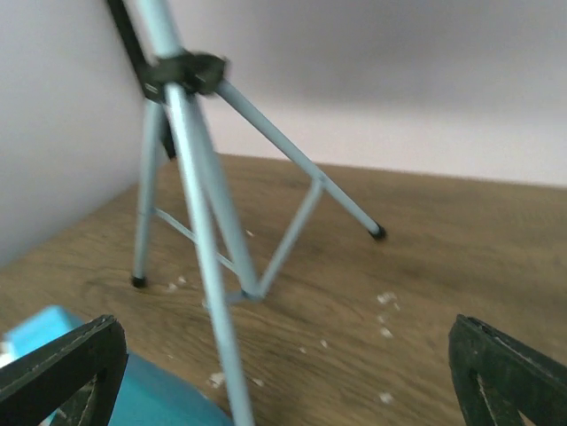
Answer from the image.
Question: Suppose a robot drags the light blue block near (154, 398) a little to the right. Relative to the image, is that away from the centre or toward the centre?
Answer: toward the centre

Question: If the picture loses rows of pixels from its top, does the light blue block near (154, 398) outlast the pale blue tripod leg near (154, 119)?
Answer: yes

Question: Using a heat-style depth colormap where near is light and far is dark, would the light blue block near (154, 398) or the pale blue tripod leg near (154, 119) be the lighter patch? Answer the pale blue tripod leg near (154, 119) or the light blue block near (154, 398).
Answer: the light blue block

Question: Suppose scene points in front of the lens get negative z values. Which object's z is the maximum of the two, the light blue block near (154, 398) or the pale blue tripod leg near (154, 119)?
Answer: the light blue block

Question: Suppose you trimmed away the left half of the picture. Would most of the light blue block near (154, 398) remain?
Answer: no

